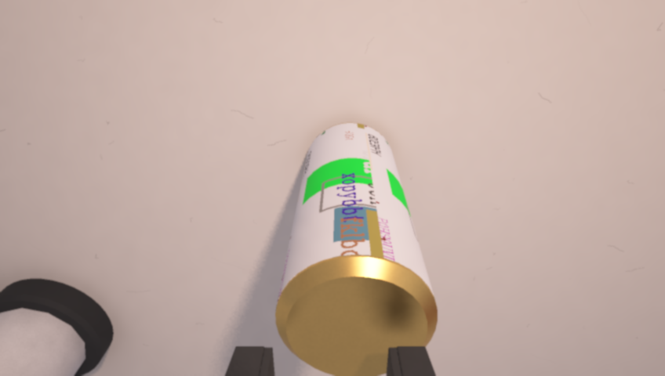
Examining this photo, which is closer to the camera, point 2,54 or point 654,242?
point 2,54

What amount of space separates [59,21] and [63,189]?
10.6cm

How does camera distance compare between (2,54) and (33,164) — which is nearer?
(2,54)

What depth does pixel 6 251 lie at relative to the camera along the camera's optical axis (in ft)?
0.928

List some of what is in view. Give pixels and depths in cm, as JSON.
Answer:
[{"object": "can", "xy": [353, 260], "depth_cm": 11.7}]

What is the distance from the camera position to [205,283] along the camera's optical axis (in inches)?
11.52

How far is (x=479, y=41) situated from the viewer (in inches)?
8.28

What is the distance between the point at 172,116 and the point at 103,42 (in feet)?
0.168

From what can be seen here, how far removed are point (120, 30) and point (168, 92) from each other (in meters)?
0.038

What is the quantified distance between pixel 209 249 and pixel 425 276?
19.2cm

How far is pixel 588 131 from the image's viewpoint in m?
0.232

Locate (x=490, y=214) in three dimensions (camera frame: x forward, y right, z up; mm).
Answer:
(260, 104, -17)

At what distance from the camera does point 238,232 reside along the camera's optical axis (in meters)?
0.271

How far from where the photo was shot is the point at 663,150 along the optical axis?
9.31 inches

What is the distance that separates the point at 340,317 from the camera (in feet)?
0.404

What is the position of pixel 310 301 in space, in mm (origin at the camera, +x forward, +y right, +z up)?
(120, -7, -35)

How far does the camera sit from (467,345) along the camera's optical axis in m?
0.317

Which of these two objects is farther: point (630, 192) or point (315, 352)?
point (630, 192)
